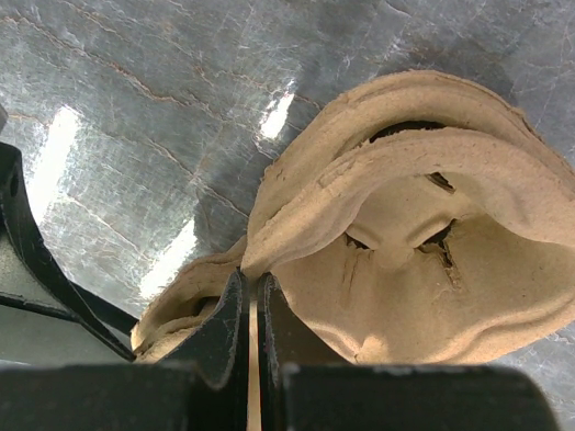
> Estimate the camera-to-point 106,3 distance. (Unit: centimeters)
about 17.6 centimeters
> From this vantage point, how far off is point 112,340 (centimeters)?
about 17.8 centimeters
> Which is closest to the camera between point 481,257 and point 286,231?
point 286,231
